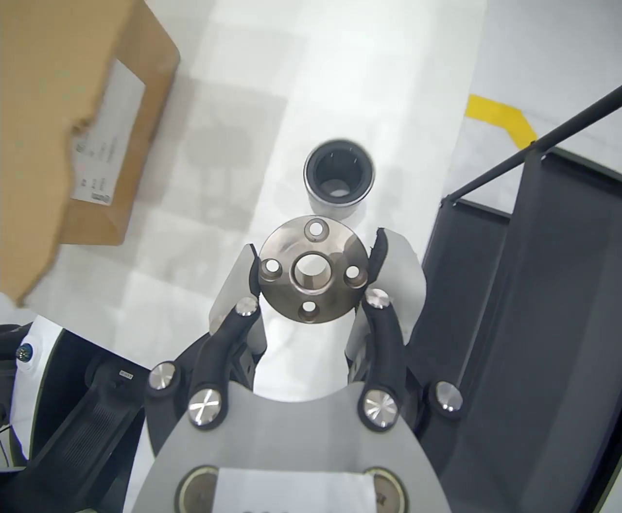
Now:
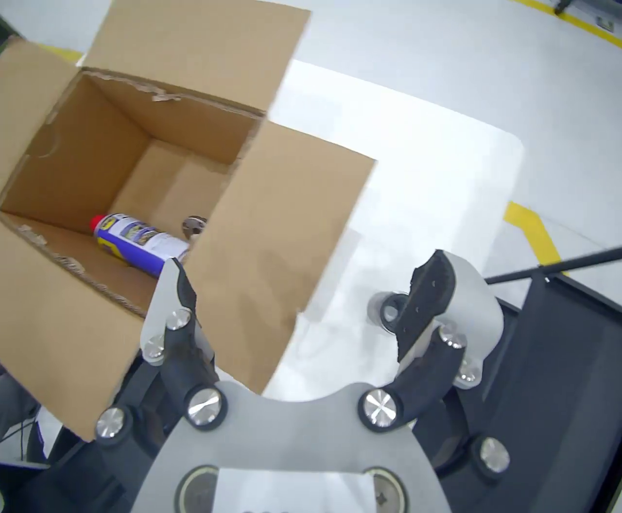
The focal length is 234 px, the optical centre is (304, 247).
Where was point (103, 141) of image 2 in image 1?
out of view
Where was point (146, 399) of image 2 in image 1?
on the gripper
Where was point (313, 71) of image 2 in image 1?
out of view
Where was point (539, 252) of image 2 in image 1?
hidden
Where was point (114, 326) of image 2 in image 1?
out of view
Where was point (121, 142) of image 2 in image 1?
out of view
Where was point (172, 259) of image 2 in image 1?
moved
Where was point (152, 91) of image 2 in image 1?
out of view
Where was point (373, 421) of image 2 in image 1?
on the gripper
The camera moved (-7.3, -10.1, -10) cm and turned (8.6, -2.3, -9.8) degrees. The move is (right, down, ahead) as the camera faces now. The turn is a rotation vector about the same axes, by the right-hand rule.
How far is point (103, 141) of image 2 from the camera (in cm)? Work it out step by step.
Same point in image 1: out of view, so can't triangulate
Estimated depth ≈ 35.5 cm
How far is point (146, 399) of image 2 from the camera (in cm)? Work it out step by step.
Same point in image 1: it moves with the camera, so can't triangulate
Estimated depth ≈ 7.0 cm
